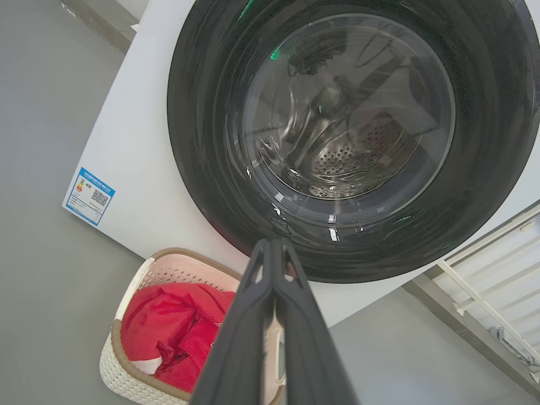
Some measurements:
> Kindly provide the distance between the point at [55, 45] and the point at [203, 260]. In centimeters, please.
Roughly 71.1 centimeters.
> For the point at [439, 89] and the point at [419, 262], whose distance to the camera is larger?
The point at [419, 262].
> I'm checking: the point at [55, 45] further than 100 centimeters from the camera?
No.
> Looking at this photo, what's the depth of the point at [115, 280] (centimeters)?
Roughly 45.5 centimeters.
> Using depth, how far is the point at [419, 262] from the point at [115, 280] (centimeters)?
Roughly 47.9 centimeters.
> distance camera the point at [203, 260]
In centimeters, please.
Roughly 45.4 centimeters.
